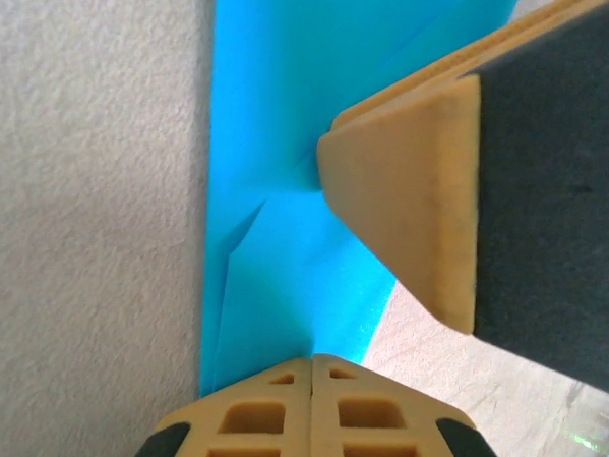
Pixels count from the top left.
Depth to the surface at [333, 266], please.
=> 9.1 centimetres
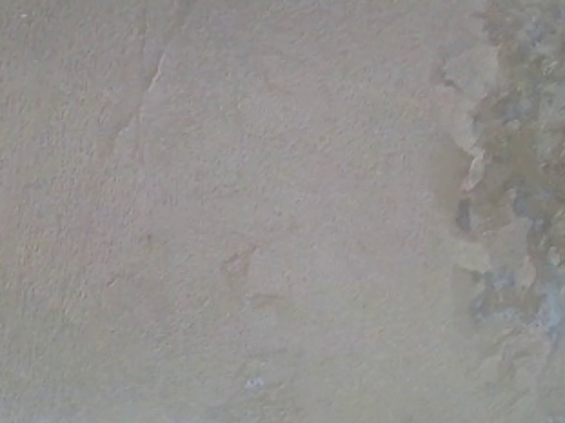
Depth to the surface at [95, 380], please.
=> 19.3 centimetres
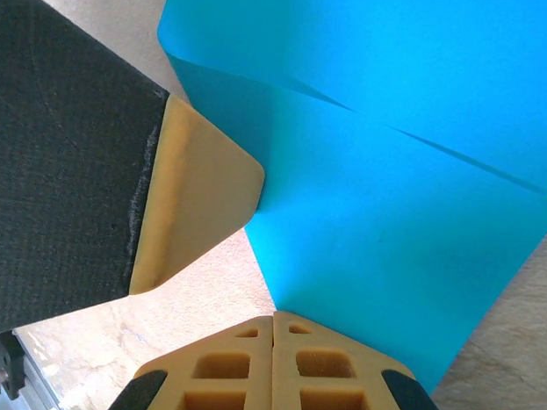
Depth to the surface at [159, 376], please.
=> 6.2 centimetres
